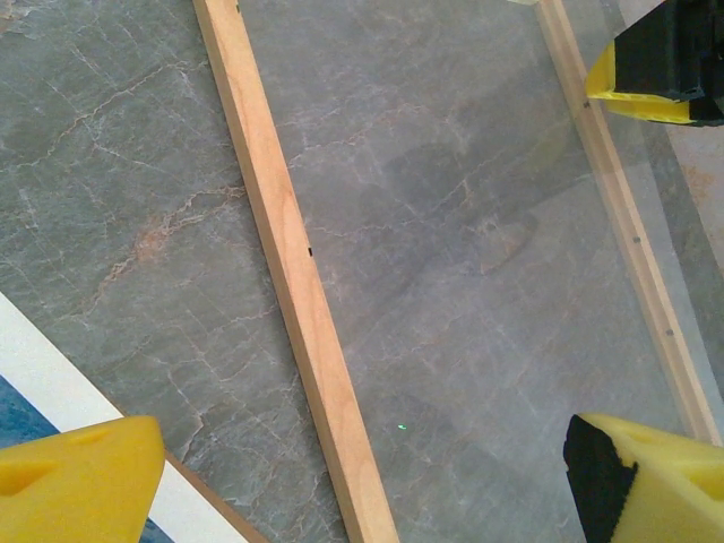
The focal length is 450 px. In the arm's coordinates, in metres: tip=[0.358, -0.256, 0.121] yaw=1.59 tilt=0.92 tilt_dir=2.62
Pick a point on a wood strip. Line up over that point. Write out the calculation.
Wood strip: pixel (295, 276)
Going straight down, the gripper lands at: (217, 425)
Error right in the image ≈ 0.024 m
Error up in the image ≈ 0.063 m
Image right, in the arm's axes = (cos(yaw), sin(yaw)) = (cos(1.59), sin(1.59)) = (-0.019, 1.000)
Image up, in the arm's axes = (-sin(yaw), cos(yaw)) = (-1.000, -0.019)
Move = error right × image right + error up × image up = 0.024 × (-0.019, 1.000) + 0.063 × (-1.000, -0.019) = (-0.063, 0.023) m
Target = tip + move = (0.358, -0.256) + (-0.063, 0.023) = (0.295, -0.233) m
Distance to move = √((-0.063)² + 0.023²) = 0.067 m
Lined up already (within 0.02 m)? 0.067 ≥ 0.02, so no
